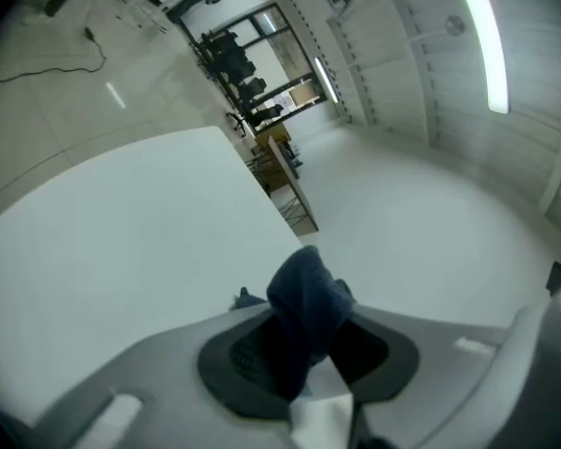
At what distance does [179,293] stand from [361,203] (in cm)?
176.1

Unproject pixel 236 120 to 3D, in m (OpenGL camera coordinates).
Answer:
(-1.067, 2.379, -3.230)

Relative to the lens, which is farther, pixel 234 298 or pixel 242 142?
pixel 242 142

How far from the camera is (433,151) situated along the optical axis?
1.44 meters

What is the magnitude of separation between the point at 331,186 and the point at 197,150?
6.810 feet

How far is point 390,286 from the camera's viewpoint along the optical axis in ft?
2.90

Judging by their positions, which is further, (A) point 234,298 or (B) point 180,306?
(A) point 234,298

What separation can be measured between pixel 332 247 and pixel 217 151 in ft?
4.33

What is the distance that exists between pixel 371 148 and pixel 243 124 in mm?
2821

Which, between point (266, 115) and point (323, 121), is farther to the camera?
point (323, 121)

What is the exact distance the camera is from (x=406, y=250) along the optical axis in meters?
0.98

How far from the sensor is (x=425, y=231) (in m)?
0.96

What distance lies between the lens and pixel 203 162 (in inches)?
7.46

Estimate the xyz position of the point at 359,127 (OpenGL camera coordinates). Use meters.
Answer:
(1.856, 2.366, -3.171)

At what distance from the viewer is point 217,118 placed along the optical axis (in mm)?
2370

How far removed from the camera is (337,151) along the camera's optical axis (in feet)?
8.95

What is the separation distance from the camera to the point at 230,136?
8.646ft
